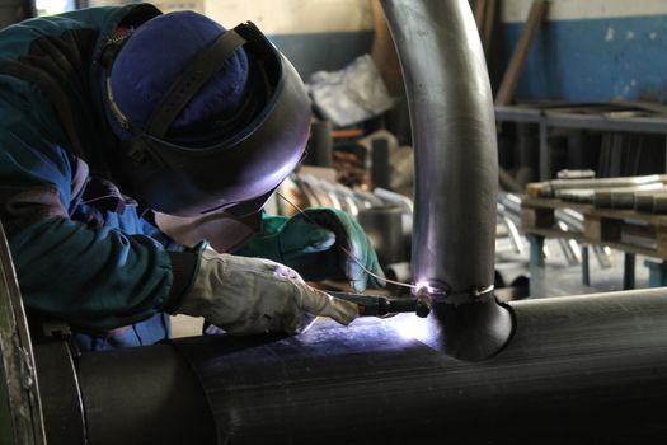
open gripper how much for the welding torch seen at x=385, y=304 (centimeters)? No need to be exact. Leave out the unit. 3
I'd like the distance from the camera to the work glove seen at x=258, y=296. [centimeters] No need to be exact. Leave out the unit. 222
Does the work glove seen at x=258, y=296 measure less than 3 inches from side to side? no
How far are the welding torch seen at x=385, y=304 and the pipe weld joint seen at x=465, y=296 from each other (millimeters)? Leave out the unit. 118
